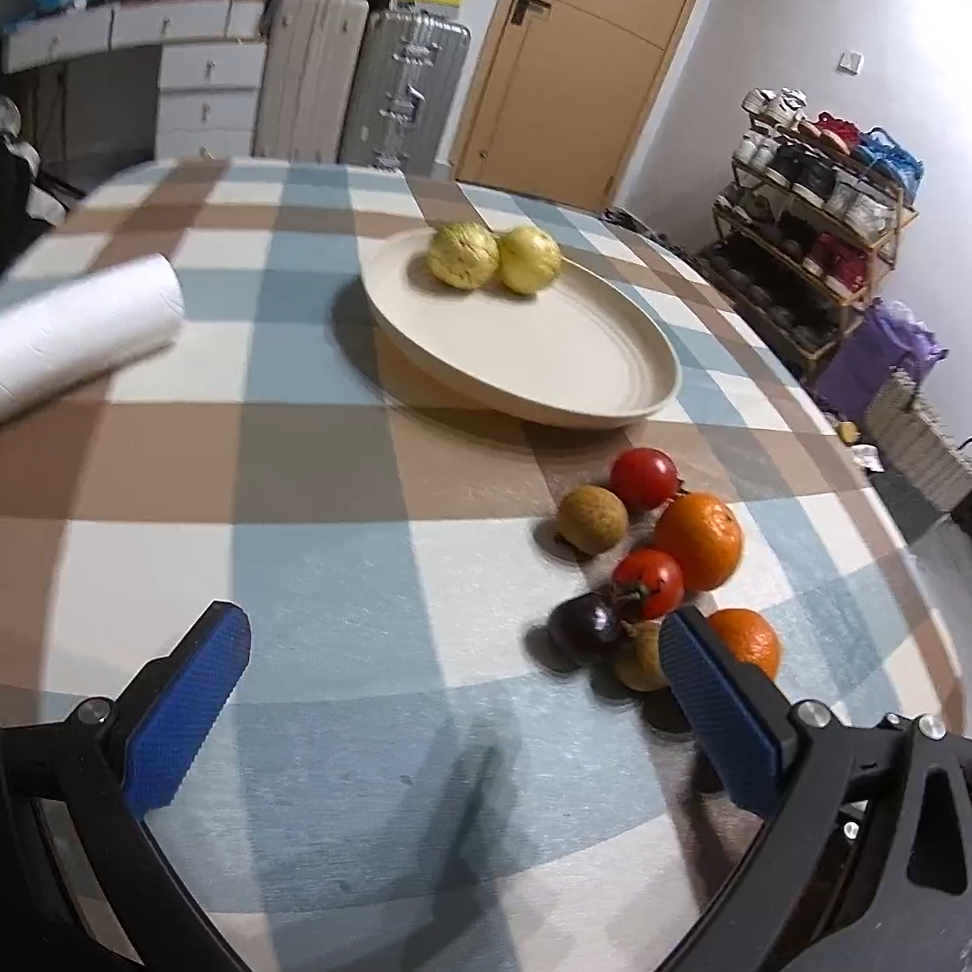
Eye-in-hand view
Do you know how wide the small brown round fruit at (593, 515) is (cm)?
2.7 centimetres
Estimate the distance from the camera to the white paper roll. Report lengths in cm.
16.0 centimetres
